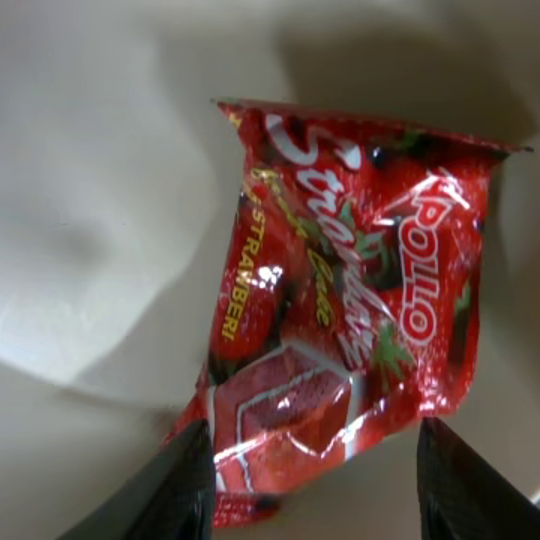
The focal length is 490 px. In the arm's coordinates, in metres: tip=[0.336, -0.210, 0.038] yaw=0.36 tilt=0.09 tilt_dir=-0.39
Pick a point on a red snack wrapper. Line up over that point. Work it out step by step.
Red snack wrapper: at (342, 351)
Going straight down, the gripper lands at: (313, 431)
Gap right in the picture ≈ 0.006 m
Gap up in the picture ≈ 0.018 m
Picture right, in the arm's axes = (cos(yaw), sin(yaw)) = (cos(0.36), sin(0.36)) = (0.936, 0.352)
Picture up, in the arm's axes = (-sin(yaw), cos(yaw)) = (-0.352, 0.936)
Move = gap right × picture right + gap up × picture up = 0.006 × (0.936, 0.352) + 0.018 × (-0.352, 0.936) = (-0.001, 0.019) m
Goal = tip + move = (0.336, -0.210) + (-0.001, 0.019) = (0.335, -0.191) m
Length of the move = √((-0.001)² + 0.019²) = 0.019 m
Already lined up (within 0.02 m)? 0.019 < 0.02, so yes
